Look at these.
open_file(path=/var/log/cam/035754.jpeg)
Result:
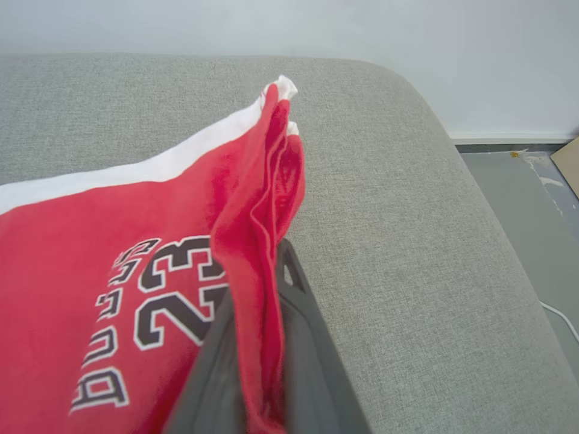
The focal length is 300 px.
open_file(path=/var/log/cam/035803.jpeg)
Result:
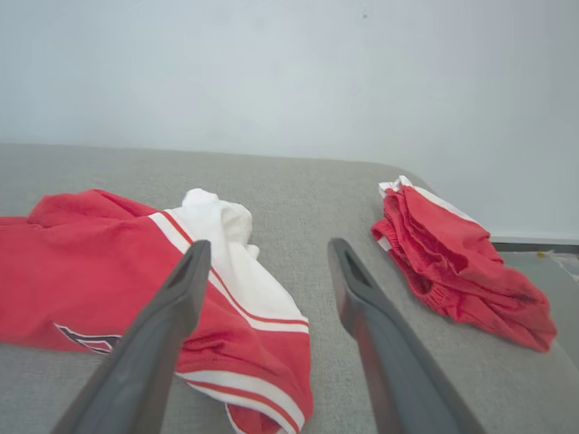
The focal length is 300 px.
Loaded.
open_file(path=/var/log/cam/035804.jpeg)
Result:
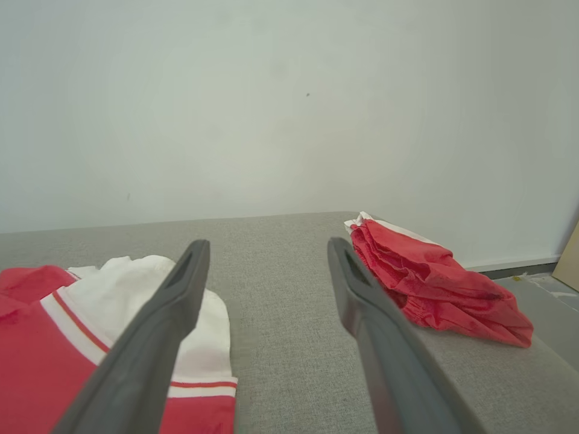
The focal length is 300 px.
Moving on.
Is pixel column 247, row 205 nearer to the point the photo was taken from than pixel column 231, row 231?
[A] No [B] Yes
A
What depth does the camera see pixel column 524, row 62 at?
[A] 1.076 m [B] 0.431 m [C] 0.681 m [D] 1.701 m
C
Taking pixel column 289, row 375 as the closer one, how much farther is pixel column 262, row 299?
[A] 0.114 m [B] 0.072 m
B
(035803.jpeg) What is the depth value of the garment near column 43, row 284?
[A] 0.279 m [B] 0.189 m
B
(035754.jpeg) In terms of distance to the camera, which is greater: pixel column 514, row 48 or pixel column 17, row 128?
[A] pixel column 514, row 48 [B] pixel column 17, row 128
A
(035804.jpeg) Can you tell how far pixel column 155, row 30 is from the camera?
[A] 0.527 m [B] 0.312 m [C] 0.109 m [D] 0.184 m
A
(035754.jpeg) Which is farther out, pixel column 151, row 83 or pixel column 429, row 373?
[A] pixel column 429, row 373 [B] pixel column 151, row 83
B
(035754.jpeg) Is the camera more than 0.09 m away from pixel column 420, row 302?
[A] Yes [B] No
A
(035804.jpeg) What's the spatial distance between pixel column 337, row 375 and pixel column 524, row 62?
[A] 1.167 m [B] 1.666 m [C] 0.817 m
C
